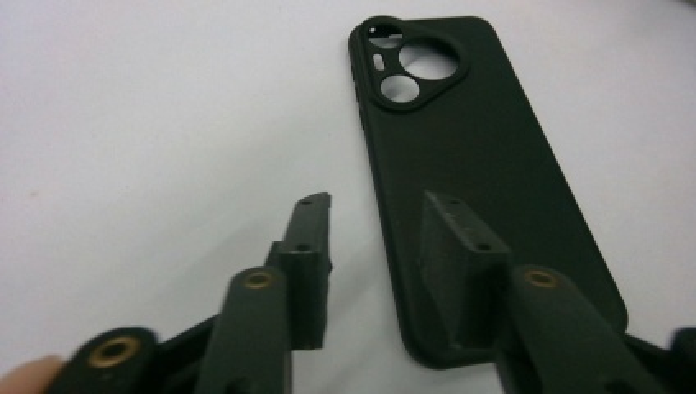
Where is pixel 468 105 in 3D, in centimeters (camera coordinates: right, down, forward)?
(5.6, -4.3, 16.7)

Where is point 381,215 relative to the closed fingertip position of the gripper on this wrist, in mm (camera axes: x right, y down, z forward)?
(4, 0, 29)

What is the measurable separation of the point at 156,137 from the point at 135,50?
6.3cm

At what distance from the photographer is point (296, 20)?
206 millimetres

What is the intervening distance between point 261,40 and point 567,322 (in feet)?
0.642

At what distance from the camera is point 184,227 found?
144 mm

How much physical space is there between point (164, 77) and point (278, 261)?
153 mm

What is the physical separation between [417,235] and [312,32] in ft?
0.442

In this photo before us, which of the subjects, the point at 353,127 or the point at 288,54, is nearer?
the point at 353,127

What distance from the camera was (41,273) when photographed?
13.3 cm

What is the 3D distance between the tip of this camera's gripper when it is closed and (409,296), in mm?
32

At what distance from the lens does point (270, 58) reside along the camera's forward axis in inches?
7.50

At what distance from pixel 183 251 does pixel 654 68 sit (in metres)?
0.256

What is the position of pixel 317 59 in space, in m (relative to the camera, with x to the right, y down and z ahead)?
(-0.016, -0.074, 0.191)

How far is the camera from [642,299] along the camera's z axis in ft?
0.441

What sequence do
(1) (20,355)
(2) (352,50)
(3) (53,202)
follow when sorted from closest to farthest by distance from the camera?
(1) (20,355), (3) (53,202), (2) (352,50)

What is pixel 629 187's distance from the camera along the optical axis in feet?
0.517

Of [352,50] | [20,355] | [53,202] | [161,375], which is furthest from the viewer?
[352,50]

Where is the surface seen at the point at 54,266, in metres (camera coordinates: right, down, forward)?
(-0.112, 0.026, 0.134)

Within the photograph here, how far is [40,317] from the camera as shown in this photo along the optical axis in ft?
0.413

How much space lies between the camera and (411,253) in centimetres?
13.3

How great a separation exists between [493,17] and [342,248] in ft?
0.561

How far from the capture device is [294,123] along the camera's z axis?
0.170m

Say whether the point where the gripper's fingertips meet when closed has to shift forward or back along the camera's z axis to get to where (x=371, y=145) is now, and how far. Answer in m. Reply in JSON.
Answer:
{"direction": "forward", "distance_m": 0.043}

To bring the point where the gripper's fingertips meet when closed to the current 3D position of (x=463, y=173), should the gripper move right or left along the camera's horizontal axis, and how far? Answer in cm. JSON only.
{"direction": "right", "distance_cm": 3.9}

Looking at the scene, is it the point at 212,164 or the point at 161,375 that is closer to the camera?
the point at 161,375

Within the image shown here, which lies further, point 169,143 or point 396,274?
point 169,143
